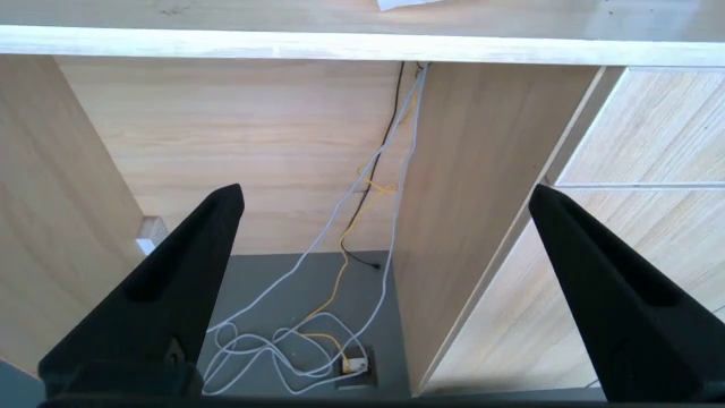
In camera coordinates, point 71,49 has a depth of 0.252 m.
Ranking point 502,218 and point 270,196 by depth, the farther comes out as point 270,196.
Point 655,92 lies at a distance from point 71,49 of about 0.432 m.
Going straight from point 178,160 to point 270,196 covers 0.243 m.
